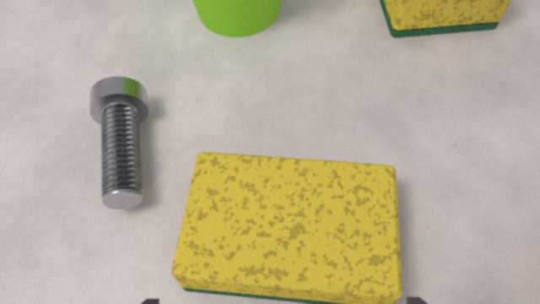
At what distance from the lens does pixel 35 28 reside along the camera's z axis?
30.7 centimetres

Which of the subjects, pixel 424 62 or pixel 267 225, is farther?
pixel 424 62

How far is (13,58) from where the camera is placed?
0.958ft

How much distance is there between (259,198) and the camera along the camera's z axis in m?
0.204

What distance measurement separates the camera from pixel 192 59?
28.6 centimetres

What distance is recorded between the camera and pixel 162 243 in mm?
221

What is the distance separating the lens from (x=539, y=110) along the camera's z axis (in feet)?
0.841

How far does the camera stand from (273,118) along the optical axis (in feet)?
0.851

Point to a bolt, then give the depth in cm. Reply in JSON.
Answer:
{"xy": [120, 138], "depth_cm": 22.8}

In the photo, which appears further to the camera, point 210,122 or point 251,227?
point 210,122

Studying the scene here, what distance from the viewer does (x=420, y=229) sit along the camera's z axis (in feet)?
0.724

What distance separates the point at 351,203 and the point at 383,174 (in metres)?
0.022

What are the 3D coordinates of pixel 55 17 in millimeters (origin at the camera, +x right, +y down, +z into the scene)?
(-152, -95, 312)

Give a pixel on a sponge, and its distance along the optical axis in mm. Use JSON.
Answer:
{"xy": [290, 230], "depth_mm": 195}

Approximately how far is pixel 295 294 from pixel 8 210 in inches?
6.24

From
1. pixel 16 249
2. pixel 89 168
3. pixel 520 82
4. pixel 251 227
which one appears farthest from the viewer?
pixel 520 82

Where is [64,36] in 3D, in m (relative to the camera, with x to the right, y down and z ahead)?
(-0.140, -0.079, 0.301)

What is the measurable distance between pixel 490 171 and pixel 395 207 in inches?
2.86

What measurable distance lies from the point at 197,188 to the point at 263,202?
0.032 m
